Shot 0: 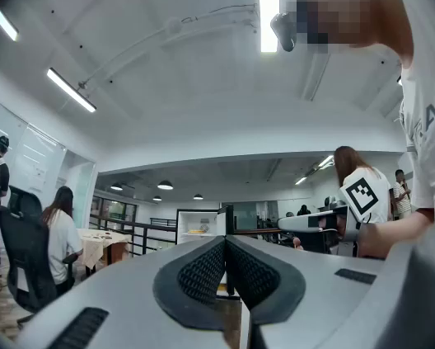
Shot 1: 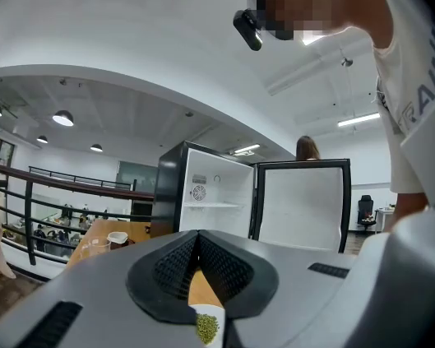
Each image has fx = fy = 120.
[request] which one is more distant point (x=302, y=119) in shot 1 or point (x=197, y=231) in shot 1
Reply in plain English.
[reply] Point (x=302, y=119) in shot 1 is further away.
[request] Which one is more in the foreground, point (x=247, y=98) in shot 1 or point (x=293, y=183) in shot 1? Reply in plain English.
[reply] Closer: point (x=293, y=183) in shot 1
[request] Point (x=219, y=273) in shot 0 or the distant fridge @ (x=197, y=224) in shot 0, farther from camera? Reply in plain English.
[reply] Probably the distant fridge @ (x=197, y=224) in shot 0.
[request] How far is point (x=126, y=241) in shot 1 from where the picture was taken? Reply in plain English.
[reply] Approximately 0.41 meters.
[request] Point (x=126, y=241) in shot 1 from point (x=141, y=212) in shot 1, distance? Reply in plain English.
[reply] I'd say 3.86 meters.
